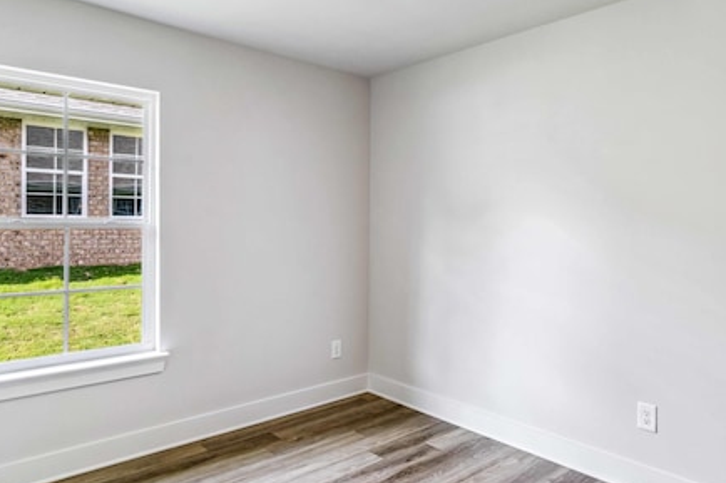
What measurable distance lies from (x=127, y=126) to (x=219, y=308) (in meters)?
1.19

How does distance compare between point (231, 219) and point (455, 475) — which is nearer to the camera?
point (455, 475)

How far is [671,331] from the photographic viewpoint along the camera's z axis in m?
2.43

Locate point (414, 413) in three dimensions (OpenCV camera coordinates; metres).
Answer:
(0.36, 1.22, 3.61)

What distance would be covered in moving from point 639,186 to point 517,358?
1199mm

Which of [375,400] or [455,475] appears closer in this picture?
[455,475]

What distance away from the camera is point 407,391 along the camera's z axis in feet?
12.4

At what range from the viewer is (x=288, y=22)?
9.81 ft

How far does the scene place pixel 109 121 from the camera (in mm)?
2976

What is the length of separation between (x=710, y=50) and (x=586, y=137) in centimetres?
65

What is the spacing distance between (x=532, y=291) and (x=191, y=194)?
2.11 m

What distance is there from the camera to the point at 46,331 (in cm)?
277

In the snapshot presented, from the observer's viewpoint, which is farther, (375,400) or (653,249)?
(375,400)

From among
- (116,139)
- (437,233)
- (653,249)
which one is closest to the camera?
(653,249)

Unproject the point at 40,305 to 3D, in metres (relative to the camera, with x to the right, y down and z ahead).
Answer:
(-1.68, 0.34, 2.75)

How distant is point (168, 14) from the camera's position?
290 centimetres

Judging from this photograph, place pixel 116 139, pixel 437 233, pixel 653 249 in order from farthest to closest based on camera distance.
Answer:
pixel 437 233 → pixel 116 139 → pixel 653 249

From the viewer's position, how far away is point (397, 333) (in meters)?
3.87

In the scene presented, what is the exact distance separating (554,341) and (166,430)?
232 centimetres

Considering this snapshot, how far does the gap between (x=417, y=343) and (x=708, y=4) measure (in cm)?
256

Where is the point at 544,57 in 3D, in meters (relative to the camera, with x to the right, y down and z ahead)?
(1.04, -1.04, 2.97)

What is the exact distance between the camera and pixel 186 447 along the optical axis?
3.07m

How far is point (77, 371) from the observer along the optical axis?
2.74 m
